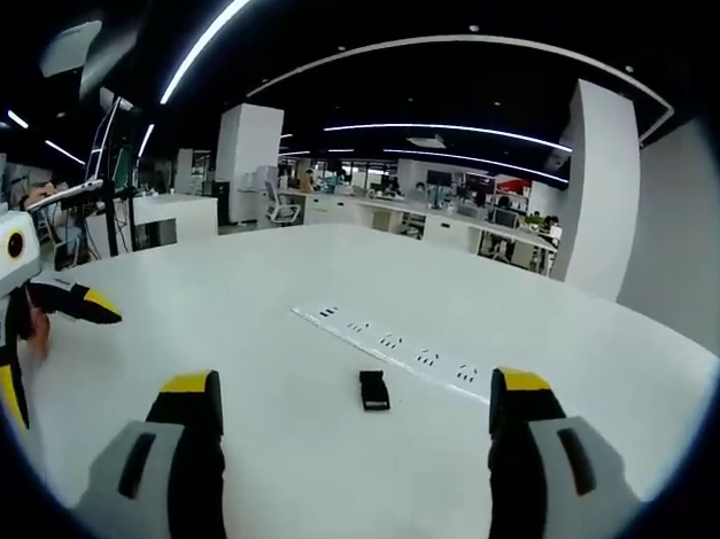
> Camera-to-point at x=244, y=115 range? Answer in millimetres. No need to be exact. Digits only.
3566
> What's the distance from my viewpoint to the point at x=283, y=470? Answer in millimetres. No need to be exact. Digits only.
102
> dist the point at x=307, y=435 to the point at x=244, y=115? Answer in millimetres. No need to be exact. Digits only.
5118
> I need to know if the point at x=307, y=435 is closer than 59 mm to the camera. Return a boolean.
False
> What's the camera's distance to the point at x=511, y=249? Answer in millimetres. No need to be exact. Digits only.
3601
